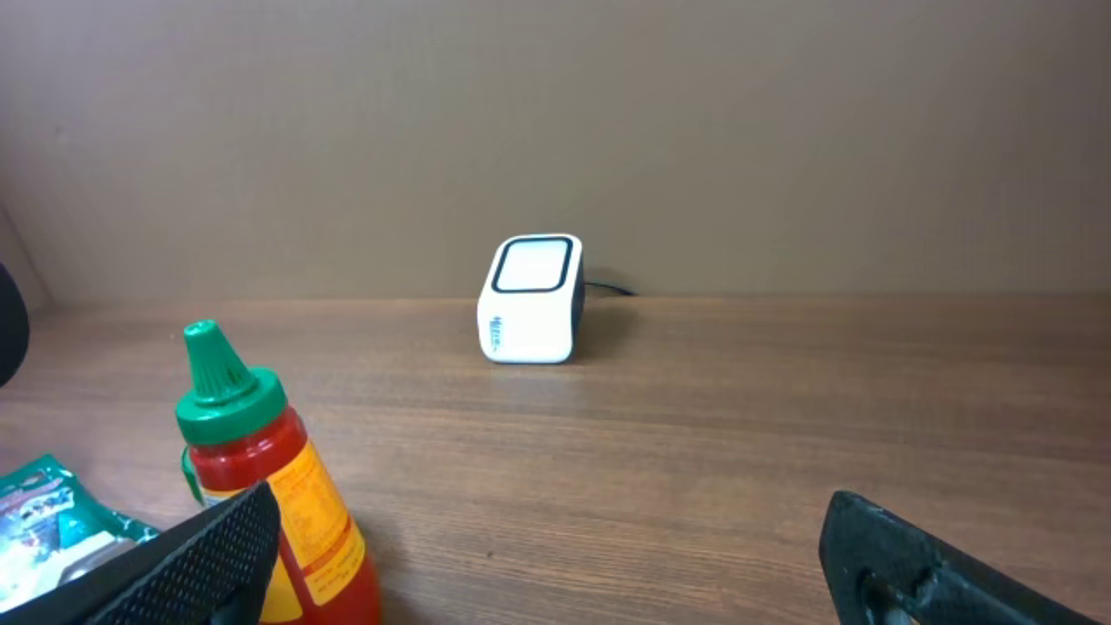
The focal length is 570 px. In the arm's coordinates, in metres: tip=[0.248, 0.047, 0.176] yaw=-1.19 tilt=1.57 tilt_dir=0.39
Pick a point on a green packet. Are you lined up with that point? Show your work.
Green packet: at (63, 532)
Spot straight below the gripper: below the picture
Gap right in the picture ≈ -0.334 m
Gap up in the picture ≈ 0.190 m
Picture right, in the arm's axes = (cos(yaw), sin(yaw)) = (cos(-1.19), sin(-1.19)) = (0.372, -0.928)
Picture up, in the arm's axes = (-sin(yaw), cos(yaw)) = (0.928, 0.372)
Move = gap right × picture right + gap up × picture up = -0.334 × (0.372, -0.928) + 0.190 × (0.928, 0.372) = (0.052, 0.381) m
Goal = tip + move = (0.248, 0.047) + (0.052, 0.381) = (0.300, 0.428) m
Distance to move = √(0.052² + 0.381²) = 0.385 m
Lined up (within 0.02 m)? 0.385 ≥ 0.02, so no
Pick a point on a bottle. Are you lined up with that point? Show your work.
Bottle: at (240, 424)
Spot straight below the gripper: below the picture
Gap right in the picture ≈ -0.125 m
Gap up in the picture ≈ 0.104 m
Picture right, in the arm's axes = (cos(yaw), sin(yaw)) = (cos(-1.19), sin(-1.19)) = (0.372, -0.928)
Picture up, in the arm's axes = (-sin(yaw), cos(yaw)) = (0.928, 0.372)
Move = gap right × picture right + gap up × picture up = -0.125 × (0.372, -0.928) + 0.104 × (0.928, 0.372) = (0.050, 0.155) m
Goal = tip + move = (0.248, 0.047) + (0.050, 0.155) = (0.298, 0.202) m
Distance to move = √(0.050² + 0.155²) = 0.163 m
Lined up (within 0.02 m)? 0.163 ≥ 0.02, so no
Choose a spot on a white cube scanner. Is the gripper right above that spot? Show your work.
White cube scanner: at (533, 292)
Spot straight below the gripper: below the picture
Gap right in the picture ≈ -0.034 m
Gap up in the picture ≈ 0.405 m
Picture right, in the arm's axes = (cos(yaw), sin(yaw)) = (cos(-1.19), sin(-1.19)) = (0.372, -0.928)
Picture up, in the arm's axes = (-sin(yaw), cos(yaw)) = (0.928, 0.372)
Move = gap right × picture right + gap up × picture up = -0.034 × (0.372, -0.928) + 0.405 × (0.928, 0.372) = (0.363, 0.182) m
Goal = tip + move = (0.248, 0.047) + (0.363, 0.182) = (0.611, 0.229) m
Distance to move = √(0.363² + 0.182²) = 0.406 m
Lined up (within 0.02 m)? 0.406 ≥ 0.02, so no
